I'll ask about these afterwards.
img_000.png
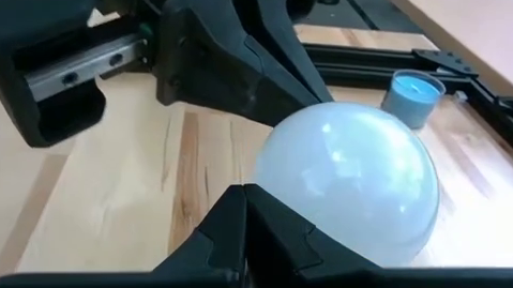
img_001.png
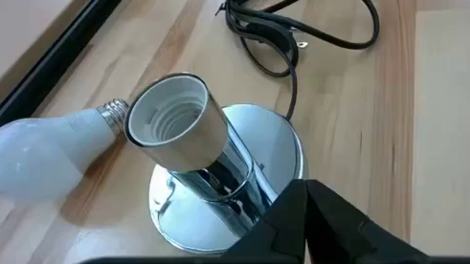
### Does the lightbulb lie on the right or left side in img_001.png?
Left.

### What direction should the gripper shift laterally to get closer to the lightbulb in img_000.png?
Right.

